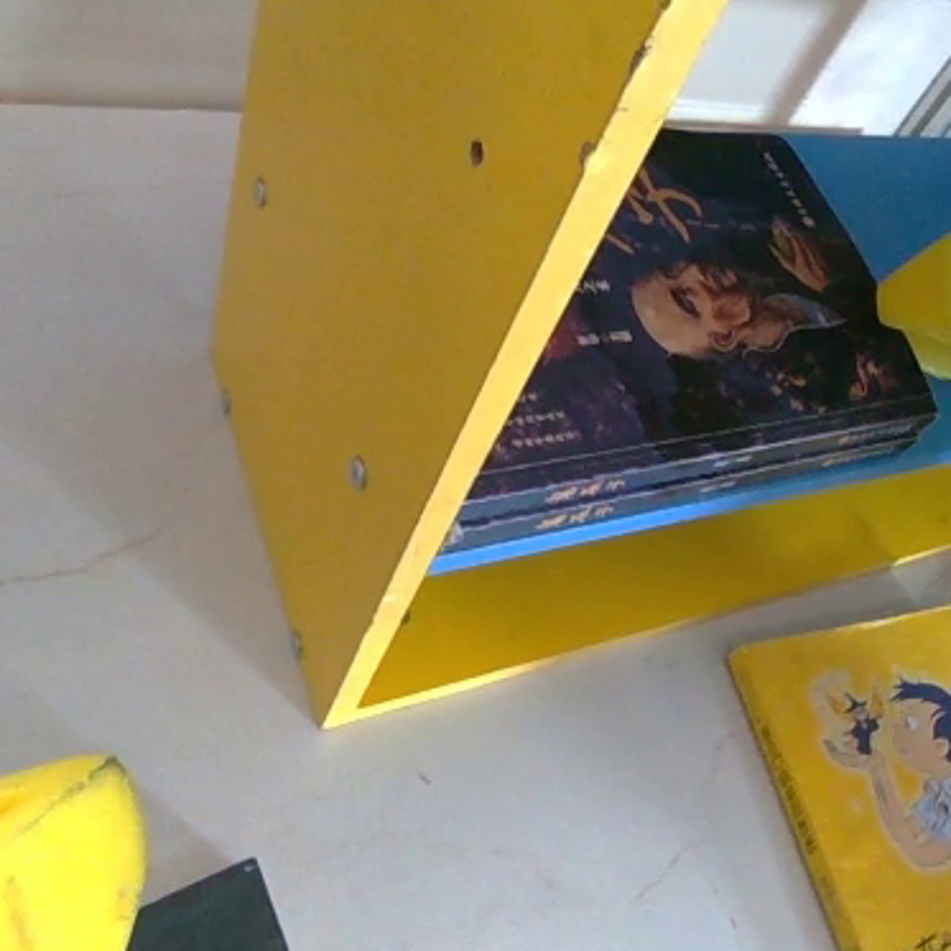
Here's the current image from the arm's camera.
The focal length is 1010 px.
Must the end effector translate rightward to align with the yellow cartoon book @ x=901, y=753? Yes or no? yes
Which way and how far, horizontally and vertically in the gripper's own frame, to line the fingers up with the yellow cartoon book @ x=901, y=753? right: 6.2 in / down: 10.9 in
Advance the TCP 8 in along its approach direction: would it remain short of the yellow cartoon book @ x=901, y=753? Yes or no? yes
